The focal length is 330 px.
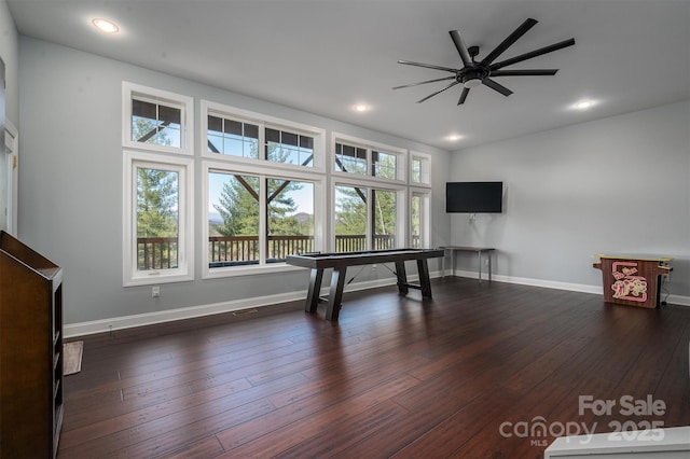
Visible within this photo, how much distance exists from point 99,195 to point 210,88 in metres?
1.88

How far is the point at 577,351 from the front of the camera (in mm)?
3055

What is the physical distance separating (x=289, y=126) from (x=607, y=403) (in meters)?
4.78

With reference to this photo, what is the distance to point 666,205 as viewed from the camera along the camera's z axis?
197 inches

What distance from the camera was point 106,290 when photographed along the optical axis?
3.59m

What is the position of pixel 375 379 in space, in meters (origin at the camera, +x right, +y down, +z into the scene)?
(0.23, 1.14, 2.49)

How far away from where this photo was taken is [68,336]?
11.1 ft

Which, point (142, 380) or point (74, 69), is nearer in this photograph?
point (142, 380)

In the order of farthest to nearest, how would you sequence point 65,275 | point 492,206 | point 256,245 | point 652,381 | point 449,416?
point 492,206, point 256,245, point 65,275, point 652,381, point 449,416

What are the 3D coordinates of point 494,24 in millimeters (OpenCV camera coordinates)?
(1350, -1856, 2977)

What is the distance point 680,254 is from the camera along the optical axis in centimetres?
486

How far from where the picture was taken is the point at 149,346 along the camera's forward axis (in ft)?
10.3

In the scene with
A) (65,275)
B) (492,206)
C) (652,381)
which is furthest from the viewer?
(492,206)

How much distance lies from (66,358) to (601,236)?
24.2 feet

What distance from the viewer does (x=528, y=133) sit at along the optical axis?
639 centimetres

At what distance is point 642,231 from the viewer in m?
5.23

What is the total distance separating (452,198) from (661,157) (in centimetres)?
333

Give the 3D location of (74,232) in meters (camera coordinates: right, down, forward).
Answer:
(-2.82, 0.03, 3.43)

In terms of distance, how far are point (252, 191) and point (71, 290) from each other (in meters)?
2.37

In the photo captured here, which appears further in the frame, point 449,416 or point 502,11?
point 502,11

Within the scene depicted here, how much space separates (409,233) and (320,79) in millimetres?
3848

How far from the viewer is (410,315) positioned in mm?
4281
